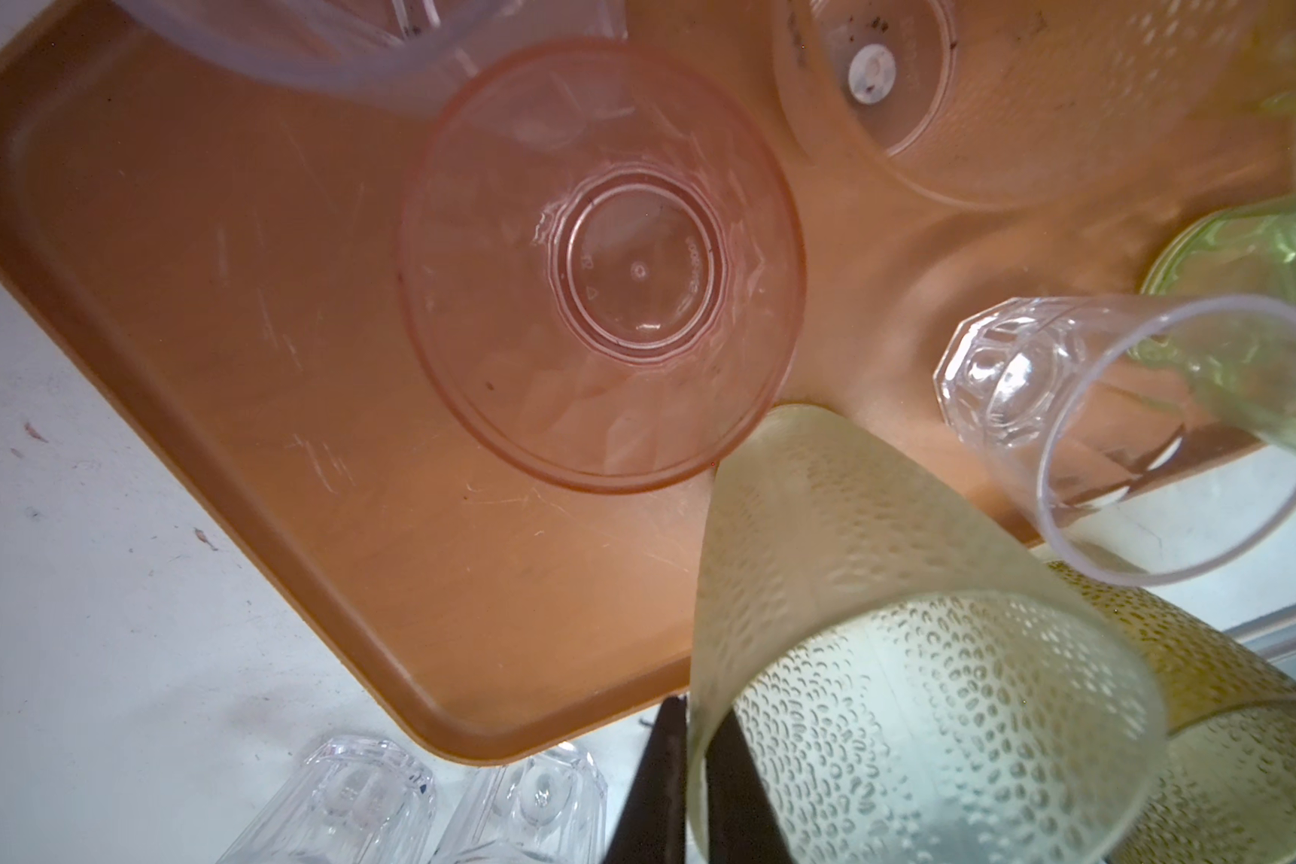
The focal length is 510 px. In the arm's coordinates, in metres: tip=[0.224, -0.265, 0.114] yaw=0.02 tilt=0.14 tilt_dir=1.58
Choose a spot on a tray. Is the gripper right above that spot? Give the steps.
Tray: at (186, 202)
Spot straight below the gripper: (686, 495)
Gap right in the image ≈ -0.155 m
Gap up in the image ≈ 0.095 m
Image right, in the arm's axes = (cos(yaw), sin(yaw)) = (cos(0.02), sin(0.02)) = (1.000, 0.020)
Image up, in the arm's axes = (-sin(yaw), cos(yaw)) = (-0.020, 1.000)
Move = gap right · image right + gap up · image up = -0.155 · (1.000, 0.020) + 0.095 · (-0.020, 1.000) = (-0.157, 0.092) m
New position = tip + move = (0.224, -0.265) + (-0.157, 0.092) = (0.067, -0.173) m
Distance to move = √((-0.157)² + 0.092²) = 0.182 m
Lined up (within 0.02 m)? 0.182 ≥ 0.02, so no
